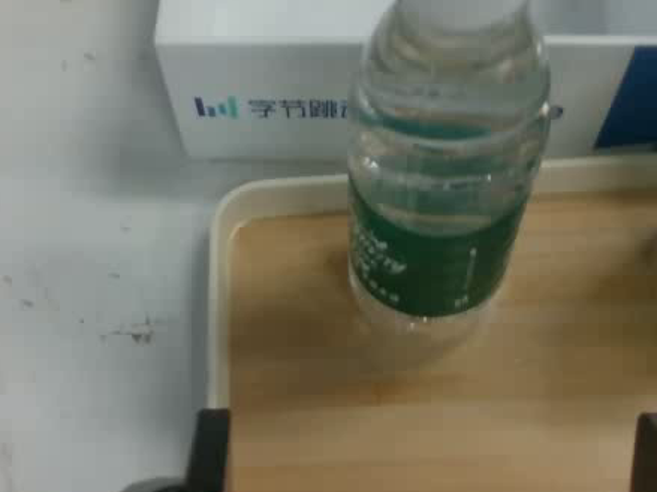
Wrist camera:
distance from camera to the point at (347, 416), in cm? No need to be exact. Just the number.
35
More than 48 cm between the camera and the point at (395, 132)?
Nope.
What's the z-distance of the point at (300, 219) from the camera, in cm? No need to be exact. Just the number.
40
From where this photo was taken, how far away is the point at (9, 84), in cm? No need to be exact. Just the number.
44
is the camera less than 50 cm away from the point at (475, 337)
Yep.
